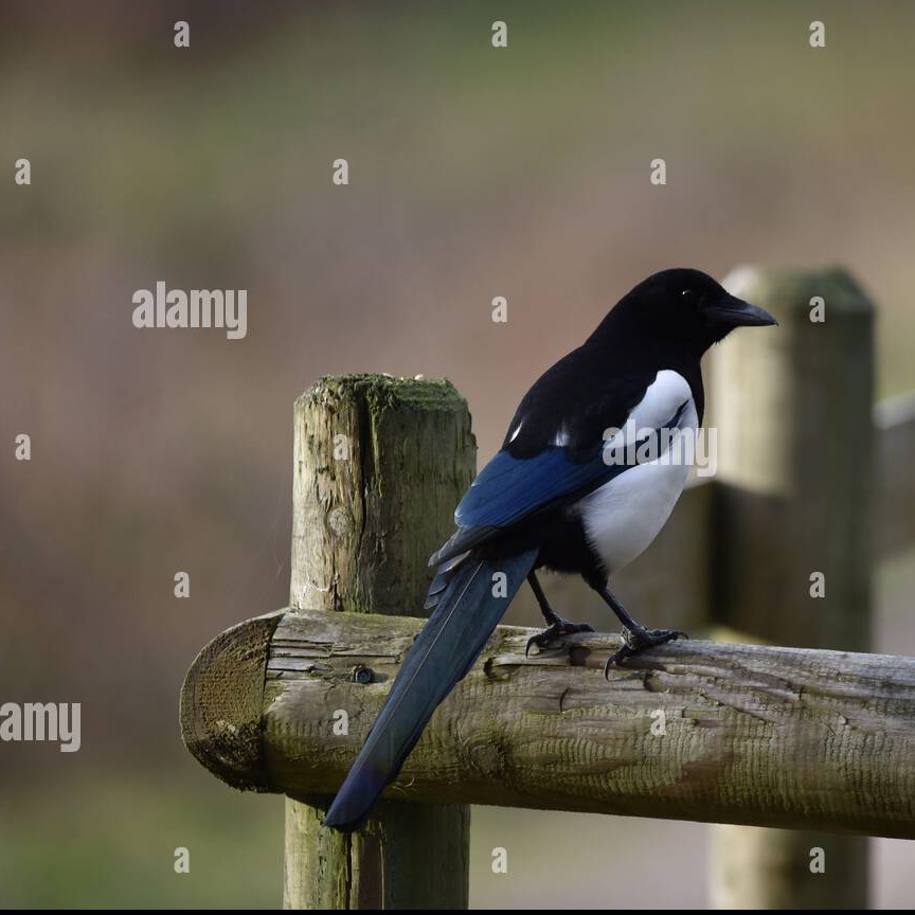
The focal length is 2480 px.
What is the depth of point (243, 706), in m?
1.43
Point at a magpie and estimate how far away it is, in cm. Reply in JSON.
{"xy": [559, 504], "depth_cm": 149.7}
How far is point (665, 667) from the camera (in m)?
1.39
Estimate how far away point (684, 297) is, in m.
1.69
